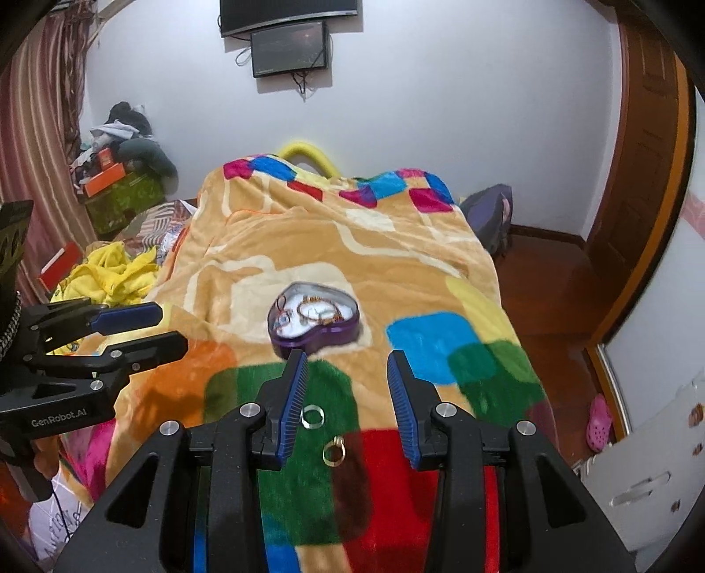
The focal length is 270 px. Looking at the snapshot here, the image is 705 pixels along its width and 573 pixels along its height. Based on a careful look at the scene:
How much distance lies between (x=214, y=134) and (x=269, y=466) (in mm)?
1783

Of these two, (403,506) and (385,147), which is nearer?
(403,506)

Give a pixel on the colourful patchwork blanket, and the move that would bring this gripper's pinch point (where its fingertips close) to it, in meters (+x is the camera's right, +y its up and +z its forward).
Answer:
(353,247), offset (0.014, 0.105, 0.288)

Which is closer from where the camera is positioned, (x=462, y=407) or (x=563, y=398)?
(x=462, y=407)

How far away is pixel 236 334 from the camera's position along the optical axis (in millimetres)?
307

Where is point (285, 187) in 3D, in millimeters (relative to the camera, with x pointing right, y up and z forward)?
(-149, 268, 657)

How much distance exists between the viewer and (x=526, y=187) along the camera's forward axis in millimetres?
1348

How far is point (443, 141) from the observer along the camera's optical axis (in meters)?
1.263

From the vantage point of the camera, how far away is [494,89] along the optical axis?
99.1 centimetres

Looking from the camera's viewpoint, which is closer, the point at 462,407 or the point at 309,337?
the point at 462,407

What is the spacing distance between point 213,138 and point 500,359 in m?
1.768

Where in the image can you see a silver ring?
(314, 415)

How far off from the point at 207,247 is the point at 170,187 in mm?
1491

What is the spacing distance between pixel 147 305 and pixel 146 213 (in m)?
1.255

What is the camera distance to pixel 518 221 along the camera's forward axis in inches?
59.95

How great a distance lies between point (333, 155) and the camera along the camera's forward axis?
4.597ft

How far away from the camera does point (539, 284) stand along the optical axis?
1.235m

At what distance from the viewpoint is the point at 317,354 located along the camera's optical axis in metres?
0.281

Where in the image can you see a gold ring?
[334, 453]

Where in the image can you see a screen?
(289, 49)

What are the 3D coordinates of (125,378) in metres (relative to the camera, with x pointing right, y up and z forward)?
(-0.117, -0.046, 0.106)
